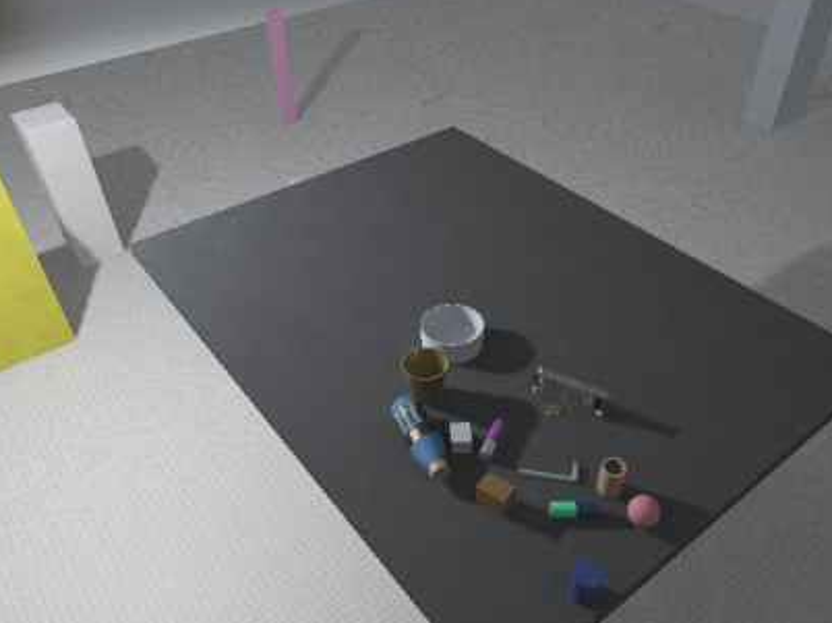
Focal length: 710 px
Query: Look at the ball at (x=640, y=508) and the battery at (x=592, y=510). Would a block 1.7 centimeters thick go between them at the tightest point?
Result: yes
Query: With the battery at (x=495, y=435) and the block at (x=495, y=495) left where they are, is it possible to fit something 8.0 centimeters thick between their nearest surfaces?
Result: no
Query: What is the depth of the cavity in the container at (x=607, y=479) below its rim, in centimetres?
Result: 4.3 centimeters
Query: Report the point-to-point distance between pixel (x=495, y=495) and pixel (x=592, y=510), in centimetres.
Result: 13.5 centimeters
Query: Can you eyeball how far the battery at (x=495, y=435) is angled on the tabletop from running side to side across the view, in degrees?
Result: 65°
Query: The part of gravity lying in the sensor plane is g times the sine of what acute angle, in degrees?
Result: 50°
